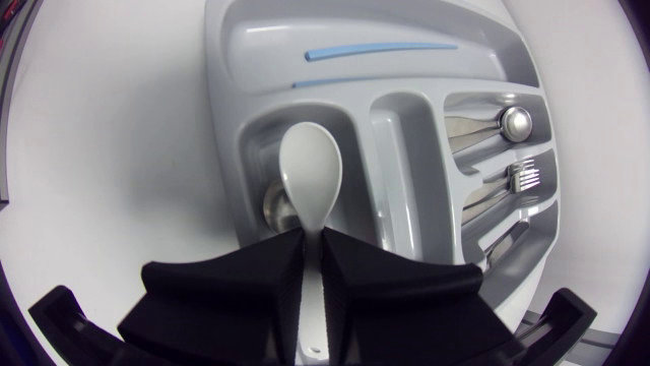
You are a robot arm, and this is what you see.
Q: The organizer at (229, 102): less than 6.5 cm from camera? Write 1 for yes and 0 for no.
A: 0
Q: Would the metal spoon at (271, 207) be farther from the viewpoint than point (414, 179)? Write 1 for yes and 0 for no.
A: 0
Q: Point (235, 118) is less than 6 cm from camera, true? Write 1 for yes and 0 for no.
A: 0
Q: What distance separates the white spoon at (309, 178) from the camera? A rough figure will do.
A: 10 cm
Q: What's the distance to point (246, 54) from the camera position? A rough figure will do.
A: 14 cm
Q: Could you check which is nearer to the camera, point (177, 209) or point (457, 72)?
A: Point (177, 209)
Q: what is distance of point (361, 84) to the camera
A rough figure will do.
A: 11 cm
